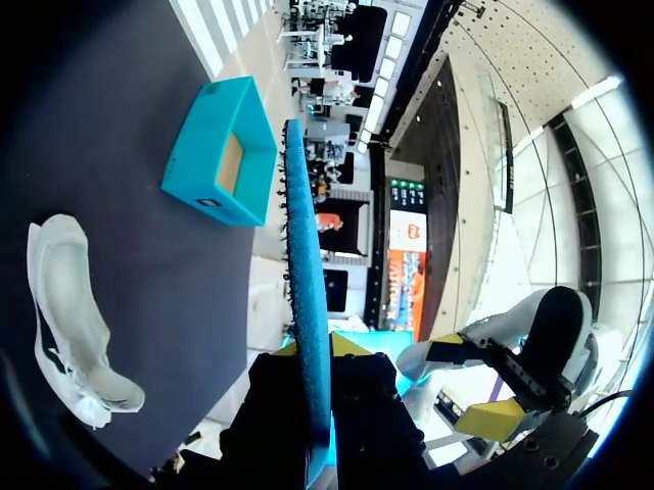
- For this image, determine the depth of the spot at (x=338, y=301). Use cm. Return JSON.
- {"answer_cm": 776.7}
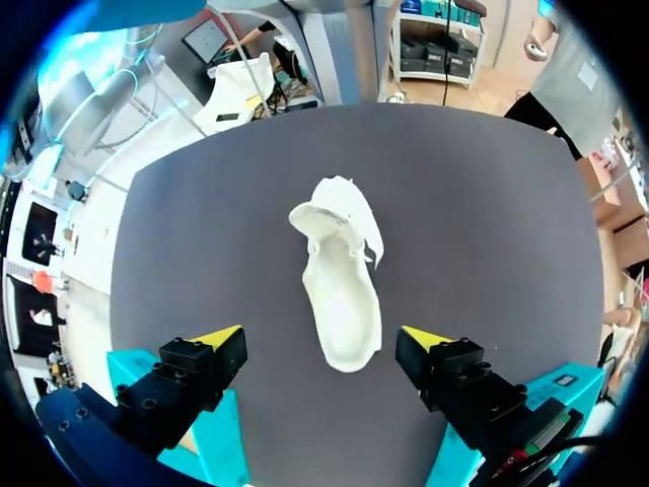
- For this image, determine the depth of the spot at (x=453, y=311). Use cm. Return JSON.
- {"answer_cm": 29.1}
